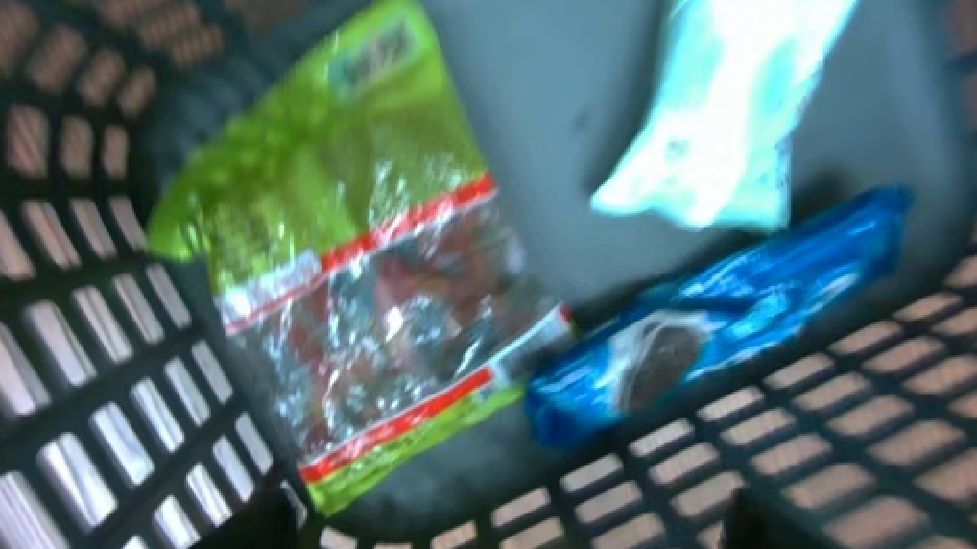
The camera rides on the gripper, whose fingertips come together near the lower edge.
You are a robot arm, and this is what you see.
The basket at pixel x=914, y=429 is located 20 centimeters from the end effector's fingertips.
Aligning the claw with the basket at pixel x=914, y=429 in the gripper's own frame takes 15 centimeters to the right and 7 centimeters down.
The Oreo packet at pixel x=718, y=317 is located 20 centimeters from the end effector's fingertips.
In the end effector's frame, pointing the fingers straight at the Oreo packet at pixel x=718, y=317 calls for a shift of 9 centimeters to the right and 5 centimeters down.
